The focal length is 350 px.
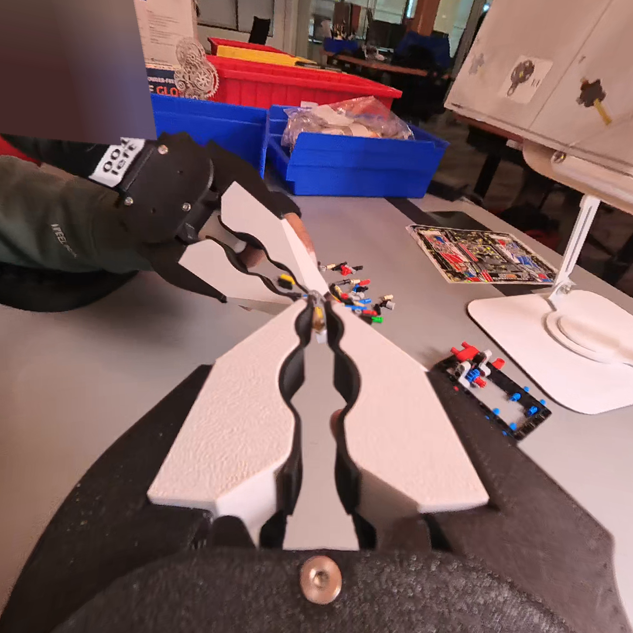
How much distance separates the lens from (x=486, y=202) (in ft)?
9.68

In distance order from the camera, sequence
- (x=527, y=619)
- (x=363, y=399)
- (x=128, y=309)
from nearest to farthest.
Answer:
(x=527, y=619)
(x=363, y=399)
(x=128, y=309)

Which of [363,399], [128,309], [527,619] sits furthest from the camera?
[128,309]

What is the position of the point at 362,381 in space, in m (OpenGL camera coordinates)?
(0.012, -0.017, -0.091)

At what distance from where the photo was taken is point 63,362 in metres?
0.28

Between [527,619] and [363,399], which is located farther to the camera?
[363,399]

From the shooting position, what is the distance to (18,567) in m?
0.17

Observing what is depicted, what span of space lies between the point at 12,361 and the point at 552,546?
1.136 ft

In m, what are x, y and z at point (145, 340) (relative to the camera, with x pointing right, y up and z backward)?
(-0.147, -0.022, -0.306)

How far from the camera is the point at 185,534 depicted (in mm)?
57

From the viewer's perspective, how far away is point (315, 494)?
8.52 inches

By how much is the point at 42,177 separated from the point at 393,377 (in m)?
0.35

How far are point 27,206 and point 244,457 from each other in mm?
339

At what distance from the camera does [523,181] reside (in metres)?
2.08

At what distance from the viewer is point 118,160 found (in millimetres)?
219

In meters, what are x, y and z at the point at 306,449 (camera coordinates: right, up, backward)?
(-0.006, -0.094, -0.241)

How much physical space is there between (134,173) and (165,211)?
3.4cm

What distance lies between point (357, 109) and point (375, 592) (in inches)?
32.47

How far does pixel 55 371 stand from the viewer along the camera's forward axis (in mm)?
268

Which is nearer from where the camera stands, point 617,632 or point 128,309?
point 617,632

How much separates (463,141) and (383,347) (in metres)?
5.79

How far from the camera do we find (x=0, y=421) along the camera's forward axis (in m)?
0.23

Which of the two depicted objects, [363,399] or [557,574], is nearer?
[557,574]
